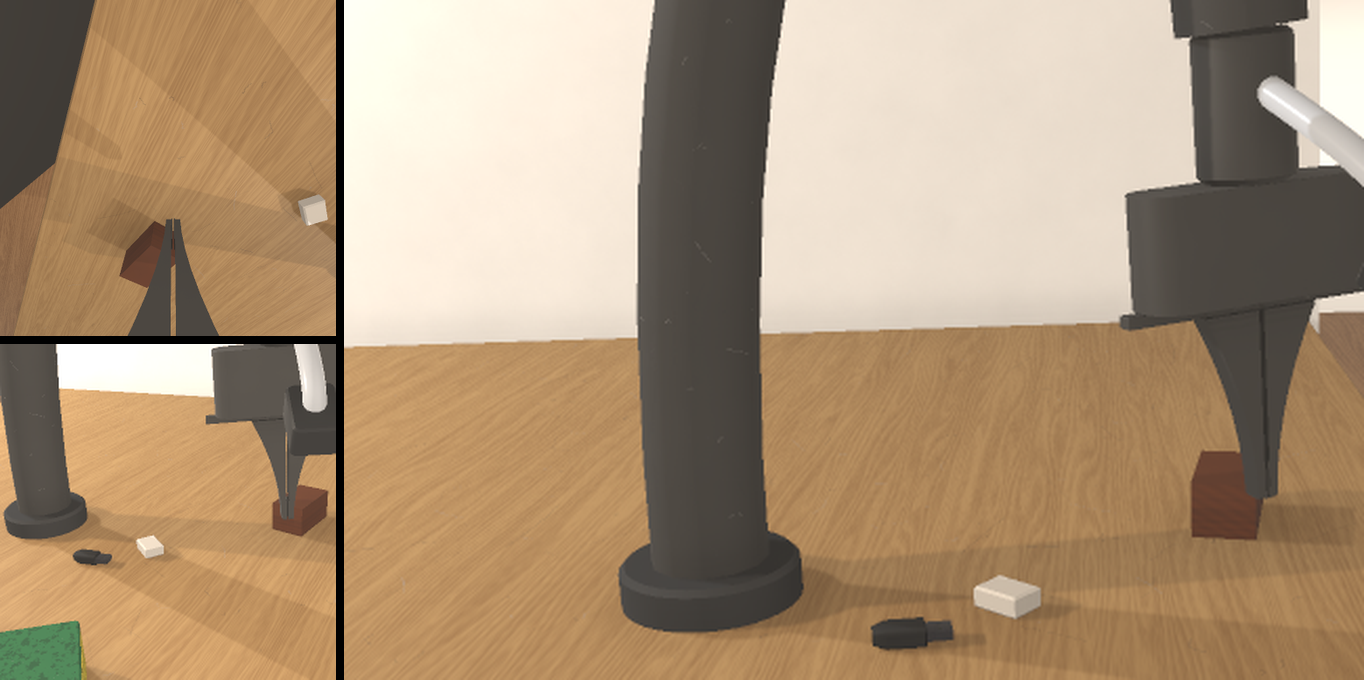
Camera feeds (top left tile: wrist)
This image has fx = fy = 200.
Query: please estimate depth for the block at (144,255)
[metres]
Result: 0.178 metres
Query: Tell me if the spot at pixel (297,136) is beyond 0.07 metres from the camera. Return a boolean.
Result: true
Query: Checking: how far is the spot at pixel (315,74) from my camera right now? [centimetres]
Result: 12.6 centimetres
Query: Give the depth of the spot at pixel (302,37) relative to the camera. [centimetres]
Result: 11.7 centimetres
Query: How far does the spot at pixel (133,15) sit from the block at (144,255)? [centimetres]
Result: 18.1 centimetres
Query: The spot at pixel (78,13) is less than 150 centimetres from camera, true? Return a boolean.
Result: true
